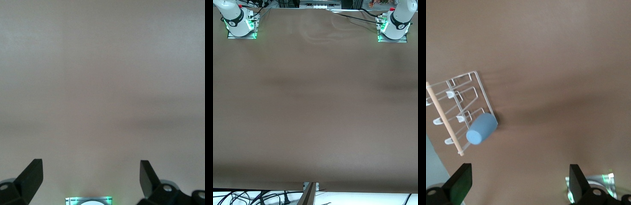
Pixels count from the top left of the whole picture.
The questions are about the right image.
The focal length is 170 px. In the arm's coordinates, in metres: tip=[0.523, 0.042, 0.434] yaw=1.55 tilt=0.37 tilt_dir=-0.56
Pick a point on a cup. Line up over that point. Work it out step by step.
Cup: pixel (481, 129)
Where the gripper would land: (553, 73)
Gap right in the image: about -0.216 m
Gap up in the image: about -0.159 m
Image right, in the arm's axes = (cos(yaw), sin(yaw)) = (cos(1.55), sin(1.55)) = (0.021, 1.000)
Image up, in the arm's axes = (-sin(yaw), cos(yaw)) = (-1.000, 0.021)
Move = gap right * image right + gap up * image up = -0.216 * (0.021, 1.000) + (-0.159) * (-1.000, 0.021) = (0.154, -0.219) m
Goal = tip + move = (0.523, 0.042) + (0.154, -0.219) = (0.677, -0.177) m
Distance to move = sqrt(0.154^2 + (-0.219)^2) = 0.268 m
Already lined up (within 0.02 m)? 0.268 >= 0.02, so no
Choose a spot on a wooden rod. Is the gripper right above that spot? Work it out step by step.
Wooden rod: pixel (442, 116)
Where the gripper would land: (553, 73)
Gap right in the image: about -0.314 m
Gap up in the image: about -0.100 m
Image right, in the arm's axes = (cos(yaw), sin(yaw)) = (cos(1.55), sin(1.55)) = (0.021, 1.000)
Image up, in the arm's axes = (-sin(yaw), cos(yaw)) = (-1.000, 0.021)
Move = gap right * image right + gap up * image up = -0.314 * (0.021, 1.000) + (-0.100) * (-1.000, 0.021) = (0.093, -0.316) m
Goal = tip + move = (0.523, 0.042) + (0.093, -0.316) = (0.616, -0.274) m
Distance to move = sqrt(0.093^2 + (-0.316)^2) = 0.329 m
Lined up (within 0.02 m)? 0.329 >= 0.02, so no
